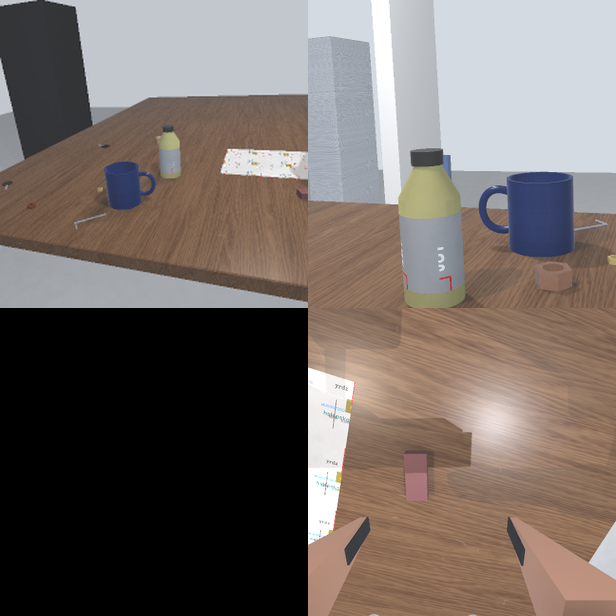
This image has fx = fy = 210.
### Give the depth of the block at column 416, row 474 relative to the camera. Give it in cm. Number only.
24.1

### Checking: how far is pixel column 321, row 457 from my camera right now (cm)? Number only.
24.1

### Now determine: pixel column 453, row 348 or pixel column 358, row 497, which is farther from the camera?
pixel column 358, row 497

